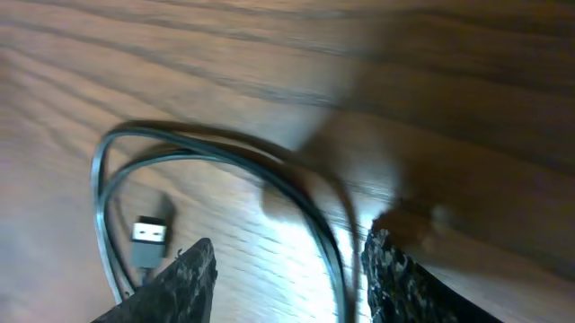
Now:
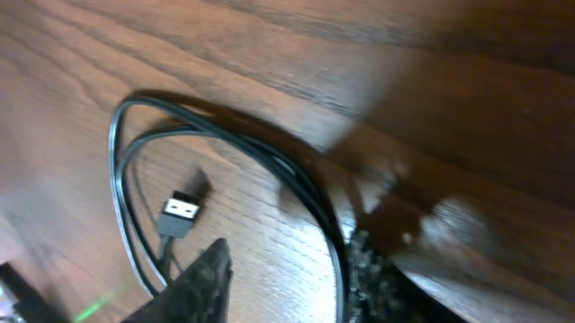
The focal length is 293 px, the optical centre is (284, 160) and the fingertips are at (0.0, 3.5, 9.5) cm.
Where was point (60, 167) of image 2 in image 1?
[28, 212]
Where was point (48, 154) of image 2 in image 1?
[14, 201]
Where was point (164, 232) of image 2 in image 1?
[140, 265]
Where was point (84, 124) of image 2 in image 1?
[55, 168]
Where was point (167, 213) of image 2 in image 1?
[136, 240]
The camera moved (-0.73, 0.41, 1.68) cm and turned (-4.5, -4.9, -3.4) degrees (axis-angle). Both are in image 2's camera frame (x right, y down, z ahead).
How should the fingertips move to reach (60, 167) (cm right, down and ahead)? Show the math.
Match in image 1: (28, 212)
Lens distortion: small
With the camera's turn undone = (28, 212) rotated by (4.5, 4.9, 3.4) degrees = (69, 173)
Parallax in x = 69 - 60 = 9 px, too small to triangulate
Estimated depth: about 21.0 cm
Right of the camera: about -16.3 cm
Down from the camera: about 0.5 cm
Offset = (right, down, depth) - fingertips = (-16.3, 0.5, 21.0) - (0.0, 3.5, 9.5) = (-16.3, -3.0, 11.5) cm
Between the fingers? no
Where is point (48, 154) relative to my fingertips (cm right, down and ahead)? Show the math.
Match in image 1: (14, 201)
Lens distortion: small
With the camera's turn undone = (14, 201) rotated by (4.5, 4.9, 3.4) degrees = (57, 162)
Parallax in x = 57 - 48 = 9 px, too small to triangulate
Estimated depth: about 21.5 cm
Right of the camera: about -17.6 cm
Down from the camera: about -0.4 cm
Offset = (right, down, depth) - fingertips = (-17.6, -0.4, 21.5) - (0.0, 3.5, 9.5) = (-17.6, -3.9, 12.0) cm
Between the fingers? no
